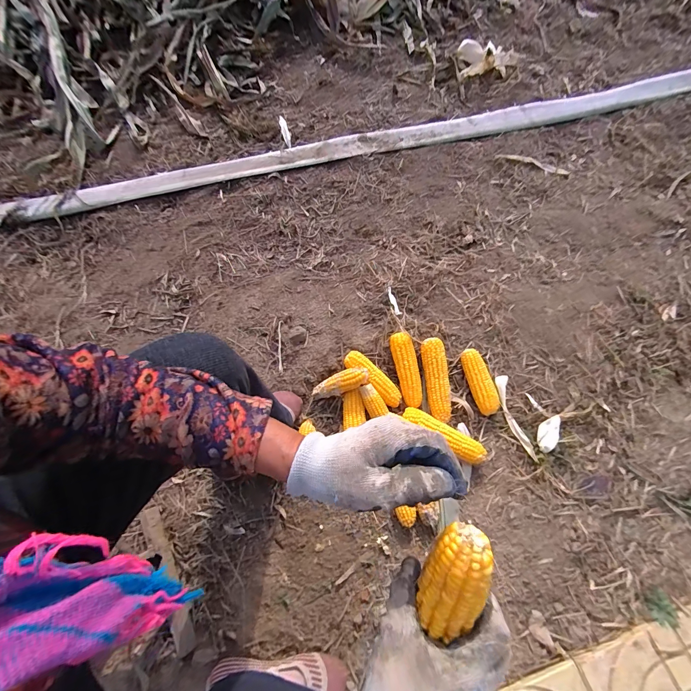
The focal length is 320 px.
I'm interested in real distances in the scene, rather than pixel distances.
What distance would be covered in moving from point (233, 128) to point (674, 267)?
148.7 centimetres

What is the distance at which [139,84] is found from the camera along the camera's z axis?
50.66 inches

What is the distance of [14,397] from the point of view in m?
0.21

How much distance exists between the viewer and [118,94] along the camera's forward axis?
1292 millimetres

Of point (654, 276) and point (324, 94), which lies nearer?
point (654, 276)

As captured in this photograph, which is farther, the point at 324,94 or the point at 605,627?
the point at 324,94

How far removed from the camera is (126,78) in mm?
1276

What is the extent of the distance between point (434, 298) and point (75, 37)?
183.5 cm

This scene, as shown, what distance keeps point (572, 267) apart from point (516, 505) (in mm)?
671

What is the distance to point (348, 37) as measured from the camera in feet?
4.52

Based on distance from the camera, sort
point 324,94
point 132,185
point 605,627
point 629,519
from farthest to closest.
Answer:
point 324,94, point 132,185, point 629,519, point 605,627

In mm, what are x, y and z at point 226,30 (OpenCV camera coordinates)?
(-526, -1391, 1429)

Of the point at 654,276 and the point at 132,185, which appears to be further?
the point at 132,185

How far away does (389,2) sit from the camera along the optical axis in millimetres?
1406

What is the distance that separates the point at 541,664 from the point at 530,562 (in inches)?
6.19

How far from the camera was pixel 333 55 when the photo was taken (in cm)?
135.8

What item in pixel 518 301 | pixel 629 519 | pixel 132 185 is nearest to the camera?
pixel 629 519

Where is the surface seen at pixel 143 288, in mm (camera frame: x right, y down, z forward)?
(-567, -160, 908)

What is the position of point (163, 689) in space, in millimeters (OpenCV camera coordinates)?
(-317, 601, 566)

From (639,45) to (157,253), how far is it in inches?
83.33

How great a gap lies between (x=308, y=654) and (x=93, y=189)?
139.5cm

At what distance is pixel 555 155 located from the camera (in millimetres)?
1121

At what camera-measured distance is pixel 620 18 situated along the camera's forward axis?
57.70 inches
